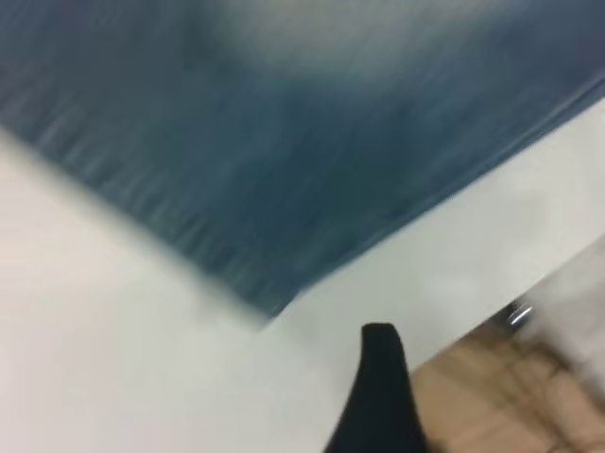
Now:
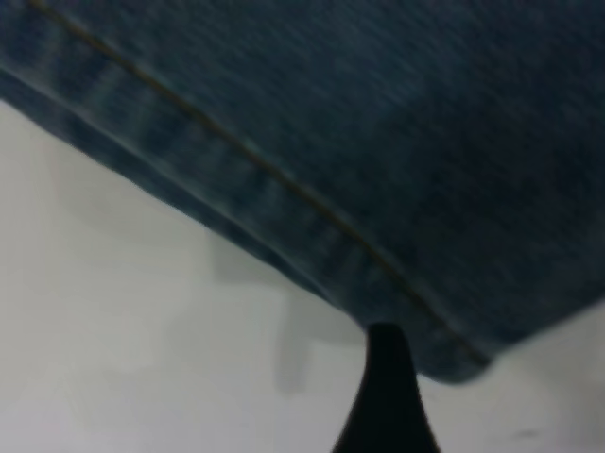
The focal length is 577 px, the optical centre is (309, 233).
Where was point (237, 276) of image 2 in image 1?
[197, 274]
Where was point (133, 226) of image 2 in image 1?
[143, 237]
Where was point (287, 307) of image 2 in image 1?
[223, 296]
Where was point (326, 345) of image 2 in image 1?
[242, 323]
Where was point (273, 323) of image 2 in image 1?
[213, 305]
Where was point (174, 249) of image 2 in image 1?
[164, 253]
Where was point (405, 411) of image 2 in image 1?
on the gripper
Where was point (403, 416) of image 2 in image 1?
on the gripper
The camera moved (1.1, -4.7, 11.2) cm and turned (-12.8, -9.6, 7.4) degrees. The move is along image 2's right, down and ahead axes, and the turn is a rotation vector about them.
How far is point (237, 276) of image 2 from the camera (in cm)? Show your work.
In image 1: (197, 274)
Lens distortion: small
With the camera's turn undone = (197, 274) rotated by (12.8, 9.6, -7.4) degrees = (293, 153)
Disparity in y = 153 - 276 = -123 px
Pixels from centre = 153 - 233 = -80 px
Depth = (focal length * move down - pixels from centre * move ahead) / disparity = (577 * (-4.7) - (-80) * 11.2) / (-123) = (-2711.9 - (-896)) / (-123) = -1815.9 / (-123) = 14.8 cm
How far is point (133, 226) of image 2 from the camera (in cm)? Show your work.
In image 1: (143, 237)
Lens distortion: small
With the camera's turn undone = (143, 237) rotated by (12.8, 9.6, -7.4) degrees = (235, 123)
Disparity in y = 123 - 226 = -103 px
Pixels from centre = 123 - 233 = -110 px
Depth = (focal length * move down - pixels from centre * move ahead) / disparity = (577 * (-4.7) - (-110) * 11.2) / (-103) = (-2711.9 - (-1232)) / (-103) = -1479.9 / (-103) = 14.4 cm
